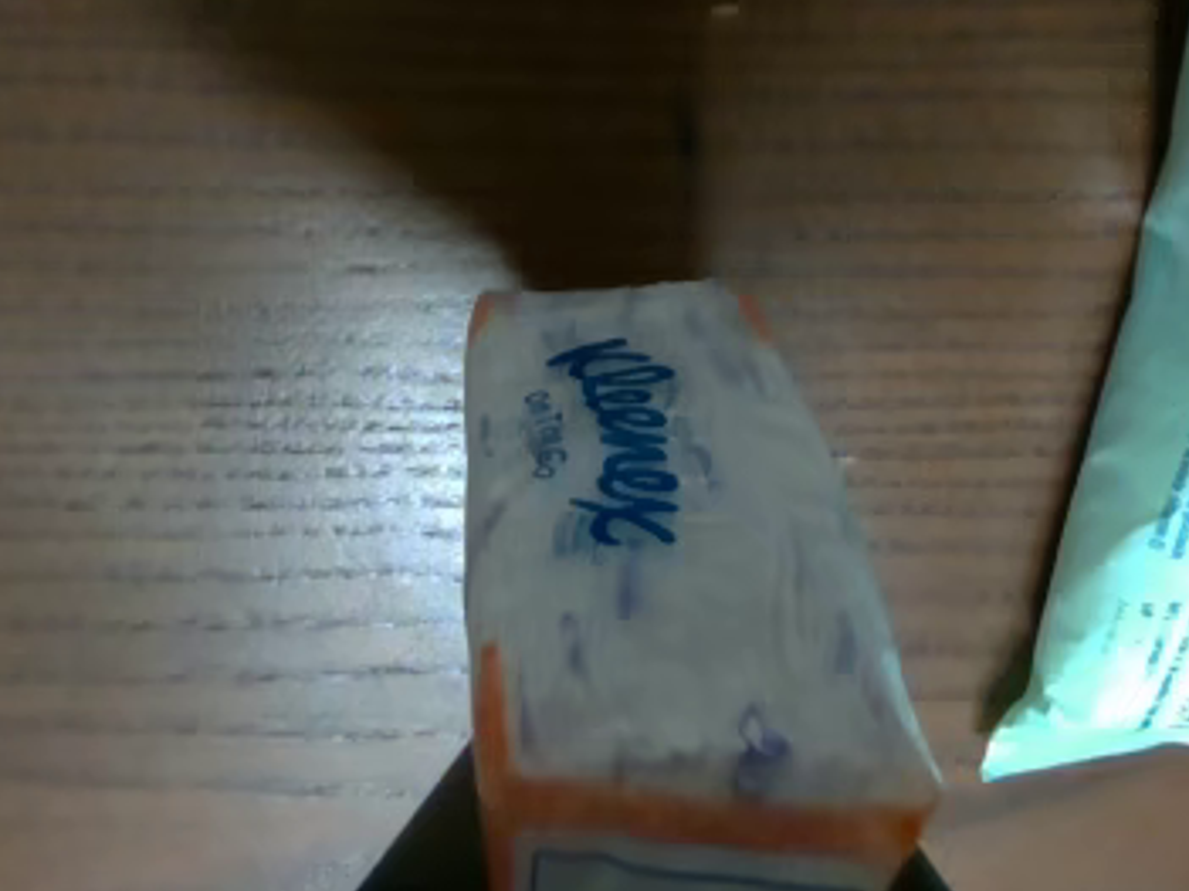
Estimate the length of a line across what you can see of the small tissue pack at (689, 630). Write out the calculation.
Actual span ≈ 2.6 cm
Endpoints: (470, 644), (889, 618)
Span in the image = √((889 − 470)² + (644 − 618)²) = 420 px
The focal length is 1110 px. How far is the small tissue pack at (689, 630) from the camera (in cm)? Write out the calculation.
Distance = focal length × actual span / span in the image = 1110 × 2.6 / 420 = 6.9 cm
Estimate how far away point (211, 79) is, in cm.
11.6
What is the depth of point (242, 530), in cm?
13.9
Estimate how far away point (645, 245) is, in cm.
12.7
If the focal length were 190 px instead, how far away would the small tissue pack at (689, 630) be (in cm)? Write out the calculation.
Distance = focal length × actual span / span in the image = 190 × 2.6 / 420 = 1.2 cm
